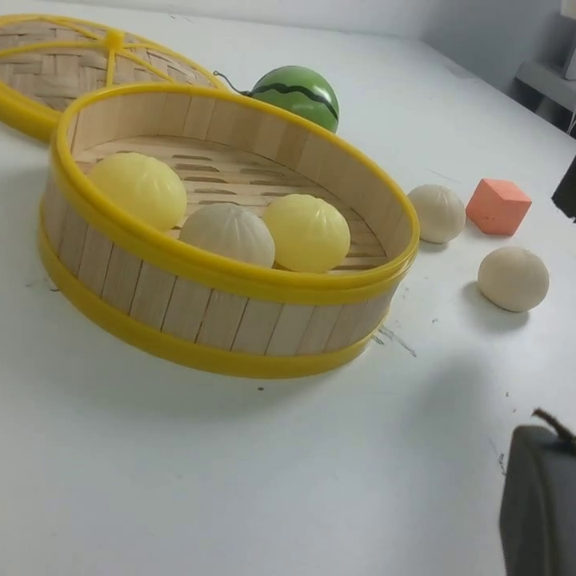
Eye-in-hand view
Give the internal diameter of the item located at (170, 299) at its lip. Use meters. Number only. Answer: 0.213
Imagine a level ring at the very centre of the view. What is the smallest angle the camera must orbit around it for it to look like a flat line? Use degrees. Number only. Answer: 33
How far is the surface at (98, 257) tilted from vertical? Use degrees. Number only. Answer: 3
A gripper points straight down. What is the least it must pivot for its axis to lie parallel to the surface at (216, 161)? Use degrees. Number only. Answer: 88
